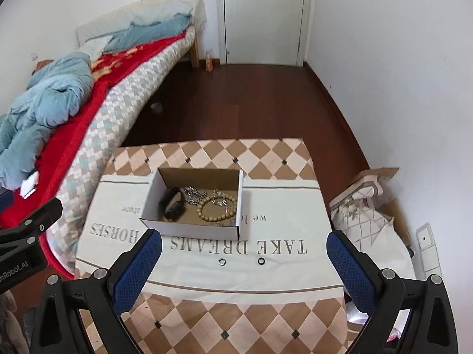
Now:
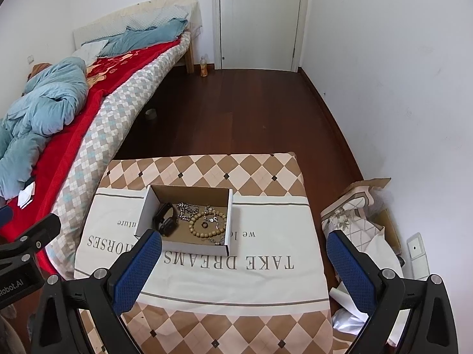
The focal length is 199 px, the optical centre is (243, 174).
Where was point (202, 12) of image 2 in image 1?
[206, 6]
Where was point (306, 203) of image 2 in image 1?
[317, 187]
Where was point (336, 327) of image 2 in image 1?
[348, 317]
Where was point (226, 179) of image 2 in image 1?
[235, 163]
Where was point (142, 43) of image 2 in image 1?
[146, 37]
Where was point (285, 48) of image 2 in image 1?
[290, 42]
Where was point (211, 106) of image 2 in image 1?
[217, 99]
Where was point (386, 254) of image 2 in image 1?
[396, 244]
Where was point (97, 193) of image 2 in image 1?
[102, 180]
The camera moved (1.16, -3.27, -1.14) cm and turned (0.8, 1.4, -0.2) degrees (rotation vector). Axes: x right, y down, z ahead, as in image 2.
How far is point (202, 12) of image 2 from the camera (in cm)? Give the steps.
Match in image 1: (206, 6)
Lens distortion: too large to triangulate
Estimated depth ≈ 145.1 cm
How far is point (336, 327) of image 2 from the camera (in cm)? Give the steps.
Match in image 1: (348, 317)
Lens distortion: too large to triangulate
Estimated depth ≈ 52.6 cm
